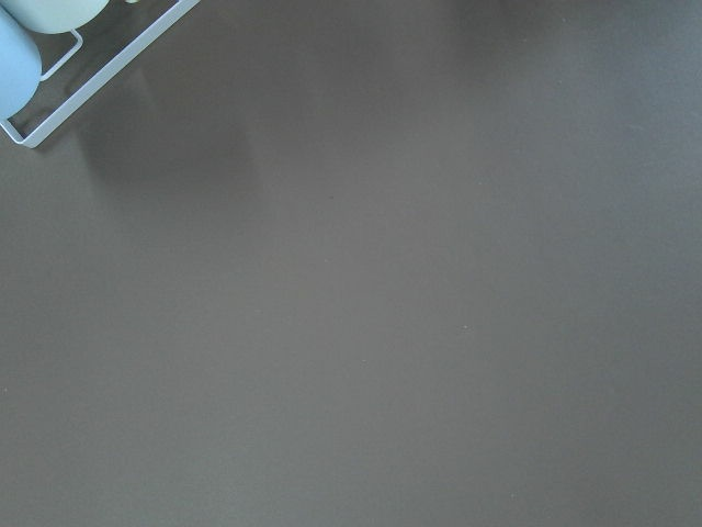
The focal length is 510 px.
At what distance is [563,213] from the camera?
1.195 ft

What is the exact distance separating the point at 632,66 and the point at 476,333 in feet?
0.721

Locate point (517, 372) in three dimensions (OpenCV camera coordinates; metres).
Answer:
(0.119, 0.076, 0.367)

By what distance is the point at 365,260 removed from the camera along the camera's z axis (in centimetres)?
37.0

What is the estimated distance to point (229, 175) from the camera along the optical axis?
0.373 metres

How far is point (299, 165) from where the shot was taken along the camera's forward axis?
371mm

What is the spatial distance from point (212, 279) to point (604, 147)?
11.73 inches

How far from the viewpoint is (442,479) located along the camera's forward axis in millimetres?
369

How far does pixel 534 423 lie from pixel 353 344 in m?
0.142

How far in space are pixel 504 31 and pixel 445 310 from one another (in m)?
0.204

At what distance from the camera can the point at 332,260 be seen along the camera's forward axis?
0.371 m

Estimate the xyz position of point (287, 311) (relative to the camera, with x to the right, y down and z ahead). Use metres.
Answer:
(-0.046, 0.033, 0.372)

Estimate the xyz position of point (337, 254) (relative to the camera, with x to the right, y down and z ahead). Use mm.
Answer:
(-10, -9, 371)

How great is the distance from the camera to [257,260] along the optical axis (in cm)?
37.3

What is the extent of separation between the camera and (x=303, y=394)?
0.373 metres

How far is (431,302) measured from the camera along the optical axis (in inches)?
14.51

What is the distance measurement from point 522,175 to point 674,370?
0.176 metres

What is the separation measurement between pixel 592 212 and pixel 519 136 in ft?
0.247
